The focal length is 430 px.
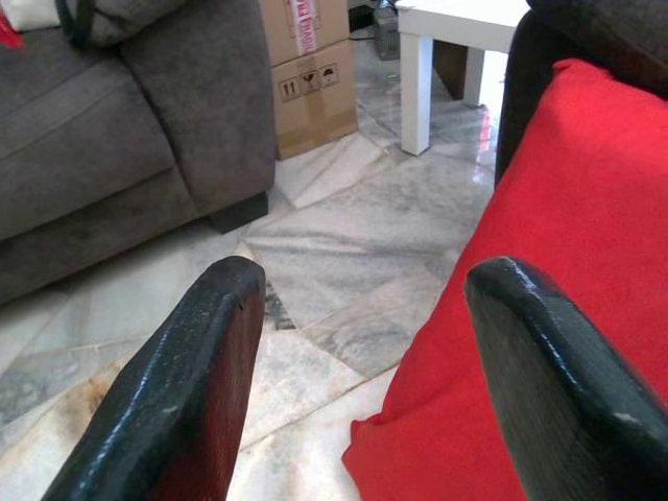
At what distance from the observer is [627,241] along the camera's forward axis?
0.280 metres

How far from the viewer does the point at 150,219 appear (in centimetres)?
78.4

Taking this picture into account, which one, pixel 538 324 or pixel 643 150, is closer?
pixel 538 324

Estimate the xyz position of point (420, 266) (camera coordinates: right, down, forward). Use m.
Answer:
(0.157, 0.031, 0.796)

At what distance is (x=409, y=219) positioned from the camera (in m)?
0.877

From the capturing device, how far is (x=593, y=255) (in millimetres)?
295

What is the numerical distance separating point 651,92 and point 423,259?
51.5 centimetres

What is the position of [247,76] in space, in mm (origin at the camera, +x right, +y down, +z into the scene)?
(-149, -290, 704)

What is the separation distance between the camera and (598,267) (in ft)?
0.954

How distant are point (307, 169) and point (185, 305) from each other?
0.965m

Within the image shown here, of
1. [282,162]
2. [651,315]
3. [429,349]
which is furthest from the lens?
[282,162]

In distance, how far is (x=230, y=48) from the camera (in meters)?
0.663

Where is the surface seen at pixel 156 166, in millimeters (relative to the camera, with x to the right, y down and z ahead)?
(-307, -142, 715)

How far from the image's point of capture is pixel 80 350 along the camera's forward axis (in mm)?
754

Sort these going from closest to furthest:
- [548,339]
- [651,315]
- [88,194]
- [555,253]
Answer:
[548,339], [651,315], [555,253], [88,194]

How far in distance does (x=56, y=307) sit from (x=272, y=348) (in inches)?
18.04

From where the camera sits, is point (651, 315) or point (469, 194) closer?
point (651, 315)

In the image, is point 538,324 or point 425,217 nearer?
point 538,324

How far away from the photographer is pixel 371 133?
108.9cm

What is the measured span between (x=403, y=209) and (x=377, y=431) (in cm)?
53.5

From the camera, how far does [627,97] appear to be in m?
0.316

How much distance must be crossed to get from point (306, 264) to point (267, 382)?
0.244m

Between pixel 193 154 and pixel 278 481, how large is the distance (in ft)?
1.773
